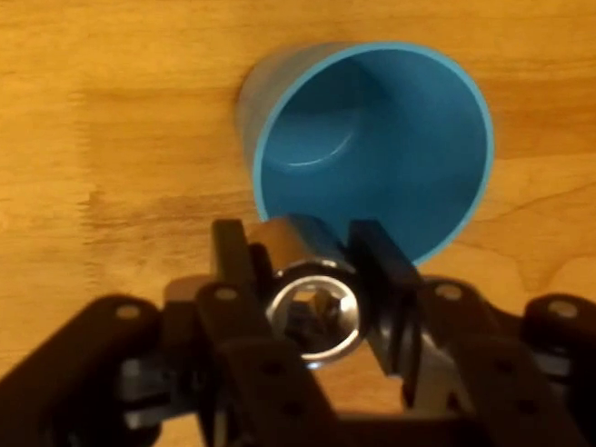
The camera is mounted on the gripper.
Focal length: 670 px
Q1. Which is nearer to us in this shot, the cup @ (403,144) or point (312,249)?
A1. Point (312,249).

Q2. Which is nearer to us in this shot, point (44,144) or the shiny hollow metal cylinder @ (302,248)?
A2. The shiny hollow metal cylinder @ (302,248).

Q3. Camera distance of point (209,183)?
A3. It's about 28.6 cm away.

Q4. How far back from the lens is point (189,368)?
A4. I'd say 11.8 cm.

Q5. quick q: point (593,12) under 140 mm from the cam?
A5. No

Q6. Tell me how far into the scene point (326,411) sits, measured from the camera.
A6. Around 9.1 cm.

